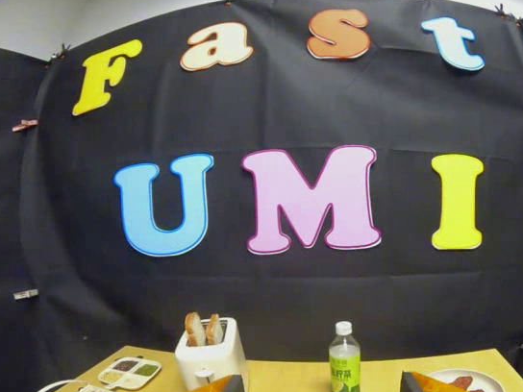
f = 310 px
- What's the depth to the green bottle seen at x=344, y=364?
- Roughly 469 millimeters.
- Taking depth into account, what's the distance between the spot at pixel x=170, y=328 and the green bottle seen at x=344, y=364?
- Best guess: 570 millimeters.
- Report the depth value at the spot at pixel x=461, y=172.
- I'd estimate 734 millimeters.
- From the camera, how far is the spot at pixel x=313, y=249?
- 776 millimeters, roughly.
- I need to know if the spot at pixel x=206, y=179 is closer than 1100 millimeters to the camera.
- yep
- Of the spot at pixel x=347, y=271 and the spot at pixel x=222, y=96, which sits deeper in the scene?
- The more distant is the spot at pixel x=222, y=96.
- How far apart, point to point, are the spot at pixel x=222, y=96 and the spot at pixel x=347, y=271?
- Around 656 millimeters, point to point.
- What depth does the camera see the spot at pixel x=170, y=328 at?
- Roughly 836 millimeters.
